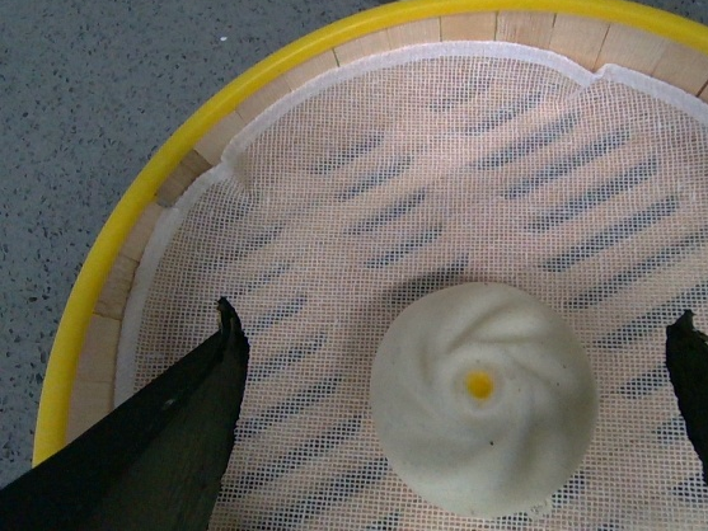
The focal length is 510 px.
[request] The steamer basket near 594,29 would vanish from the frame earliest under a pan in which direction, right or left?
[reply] Left.
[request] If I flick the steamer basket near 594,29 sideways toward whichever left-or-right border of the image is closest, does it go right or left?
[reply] Right.
